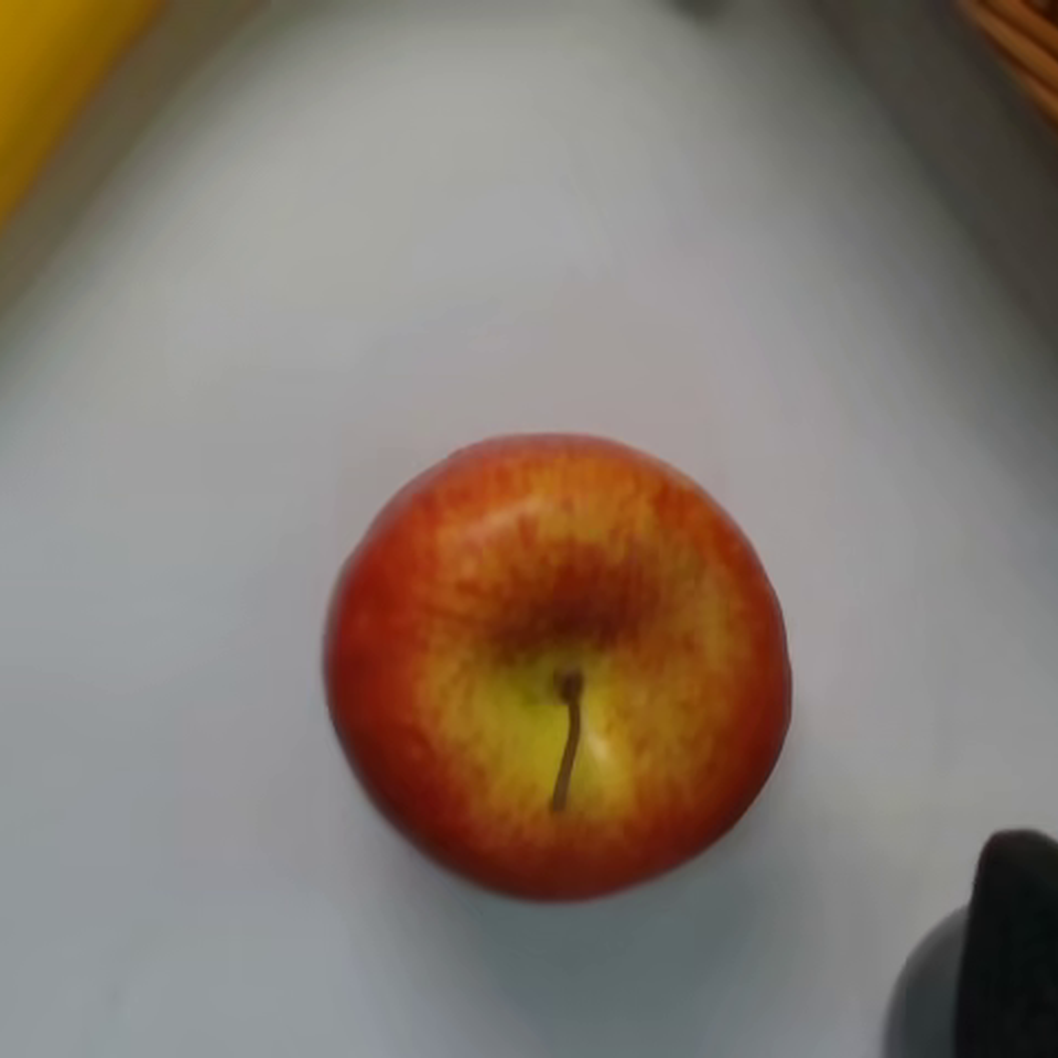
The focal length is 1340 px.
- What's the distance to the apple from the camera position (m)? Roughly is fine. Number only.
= 0.21
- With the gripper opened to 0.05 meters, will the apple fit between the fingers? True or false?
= false
